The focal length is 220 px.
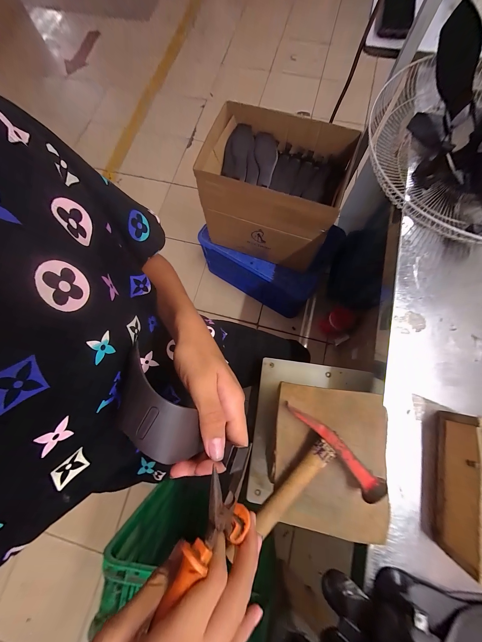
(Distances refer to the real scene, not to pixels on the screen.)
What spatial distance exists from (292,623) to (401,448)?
2.807 feet

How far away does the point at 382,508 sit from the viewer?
0.288 metres

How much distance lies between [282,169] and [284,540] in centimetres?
156.6

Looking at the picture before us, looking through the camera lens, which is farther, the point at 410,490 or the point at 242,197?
the point at 242,197

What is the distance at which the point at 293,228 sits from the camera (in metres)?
0.688

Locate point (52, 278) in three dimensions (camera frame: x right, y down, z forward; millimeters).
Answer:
(-144, -33, 167)

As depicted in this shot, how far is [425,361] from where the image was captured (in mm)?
365

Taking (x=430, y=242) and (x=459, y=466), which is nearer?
(x=459, y=466)

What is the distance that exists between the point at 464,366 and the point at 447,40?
2.098 feet

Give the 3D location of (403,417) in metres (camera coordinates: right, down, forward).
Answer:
(0.256, 0.151, 0.342)

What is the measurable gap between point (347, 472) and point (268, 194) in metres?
0.650

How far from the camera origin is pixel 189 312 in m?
0.258

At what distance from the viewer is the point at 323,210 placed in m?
0.586

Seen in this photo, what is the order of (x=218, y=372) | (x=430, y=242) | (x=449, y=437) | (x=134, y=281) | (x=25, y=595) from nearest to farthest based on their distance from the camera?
(x=218, y=372), (x=134, y=281), (x=449, y=437), (x=430, y=242), (x=25, y=595)

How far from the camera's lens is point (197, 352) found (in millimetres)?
207

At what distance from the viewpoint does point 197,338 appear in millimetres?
220

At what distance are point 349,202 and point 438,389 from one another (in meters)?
0.997

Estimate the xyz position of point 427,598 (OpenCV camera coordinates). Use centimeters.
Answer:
(23.8, 35.5, 27.8)

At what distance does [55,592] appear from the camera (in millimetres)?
1000

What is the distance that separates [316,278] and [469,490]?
0.738 meters

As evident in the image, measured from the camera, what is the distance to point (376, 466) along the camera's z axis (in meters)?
0.288

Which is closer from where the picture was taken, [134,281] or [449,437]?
[134,281]

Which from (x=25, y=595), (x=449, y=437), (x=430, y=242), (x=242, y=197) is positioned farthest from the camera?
(x=25, y=595)
